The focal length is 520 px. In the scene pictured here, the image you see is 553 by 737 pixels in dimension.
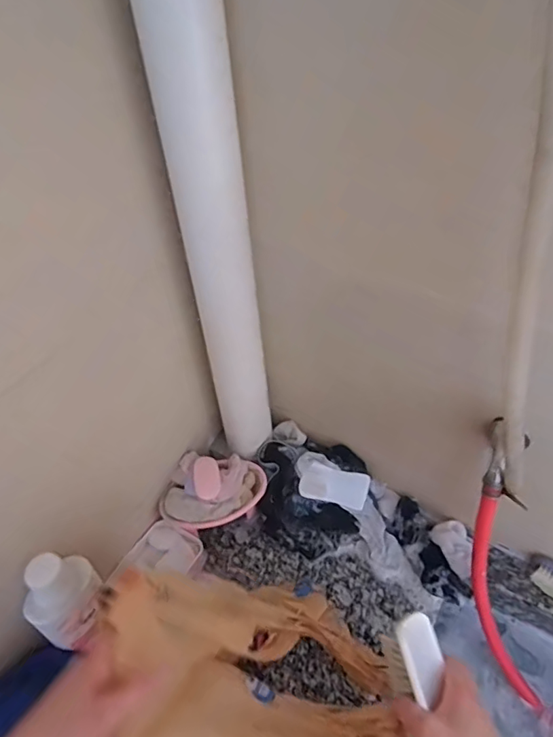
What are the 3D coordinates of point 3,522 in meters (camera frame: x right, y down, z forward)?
(-0.279, 0.158, 0.530)

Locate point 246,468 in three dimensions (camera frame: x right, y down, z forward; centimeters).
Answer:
(-4.4, 15.1, 77.8)

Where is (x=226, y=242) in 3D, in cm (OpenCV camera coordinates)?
(-5.6, -14.1, 57.9)

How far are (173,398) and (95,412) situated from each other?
12.1cm

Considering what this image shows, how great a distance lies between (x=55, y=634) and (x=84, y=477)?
0.170 metres

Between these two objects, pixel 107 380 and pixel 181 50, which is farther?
pixel 107 380

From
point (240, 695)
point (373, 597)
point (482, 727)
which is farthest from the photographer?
point (373, 597)

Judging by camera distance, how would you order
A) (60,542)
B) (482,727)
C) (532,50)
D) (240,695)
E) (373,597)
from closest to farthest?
(532,50)
(482,727)
(240,695)
(60,542)
(373,597)

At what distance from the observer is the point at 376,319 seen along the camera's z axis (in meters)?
0.607

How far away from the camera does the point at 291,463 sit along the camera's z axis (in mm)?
789

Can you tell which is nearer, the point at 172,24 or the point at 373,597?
the point at 172,24

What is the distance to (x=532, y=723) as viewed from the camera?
27.55 inches

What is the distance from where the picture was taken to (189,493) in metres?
0.729

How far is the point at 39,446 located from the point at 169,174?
306mm

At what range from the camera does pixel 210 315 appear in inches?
24.98

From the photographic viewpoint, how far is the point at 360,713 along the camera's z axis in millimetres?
579

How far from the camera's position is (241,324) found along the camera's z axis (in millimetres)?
653

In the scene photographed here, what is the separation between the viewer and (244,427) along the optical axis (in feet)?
2.551

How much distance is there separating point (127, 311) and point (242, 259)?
0.143 meters

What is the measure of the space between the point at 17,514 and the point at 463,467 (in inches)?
21.35

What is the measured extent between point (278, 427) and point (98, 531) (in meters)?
0.305

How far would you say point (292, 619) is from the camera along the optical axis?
0.641m

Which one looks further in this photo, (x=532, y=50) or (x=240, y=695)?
(x=240, y=695)
